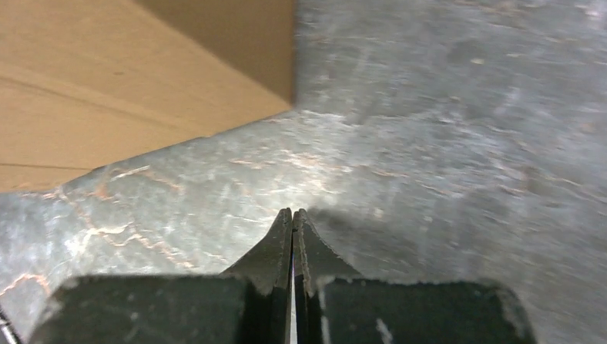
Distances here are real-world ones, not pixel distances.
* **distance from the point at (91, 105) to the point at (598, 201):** 177 millimetres
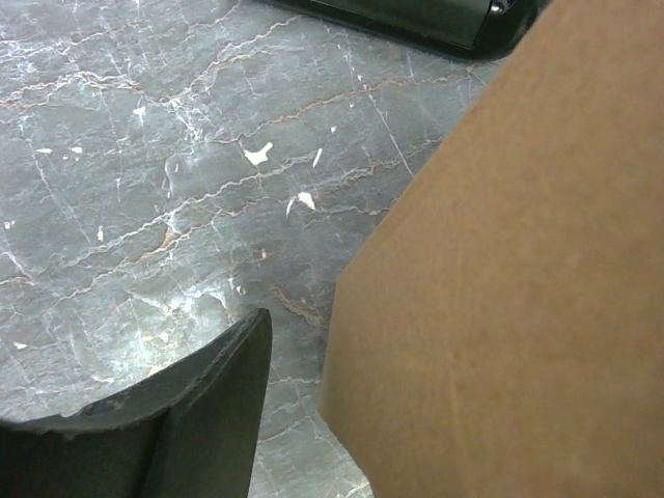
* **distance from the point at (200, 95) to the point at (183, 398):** 132 millimetres
